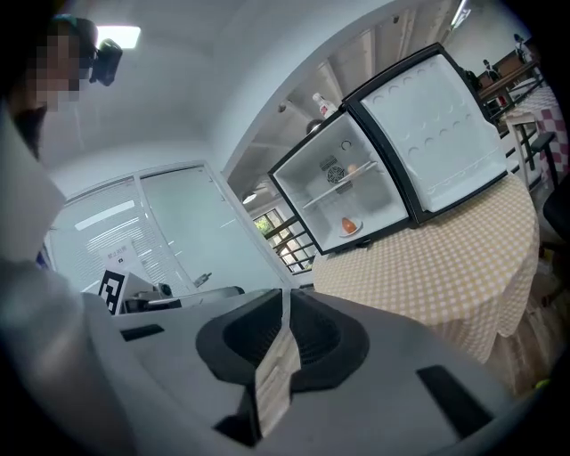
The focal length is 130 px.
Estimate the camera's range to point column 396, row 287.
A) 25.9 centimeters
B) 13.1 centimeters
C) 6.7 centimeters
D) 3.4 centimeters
A
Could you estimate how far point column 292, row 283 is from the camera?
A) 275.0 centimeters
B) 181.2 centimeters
B
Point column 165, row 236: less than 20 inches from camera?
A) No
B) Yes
A
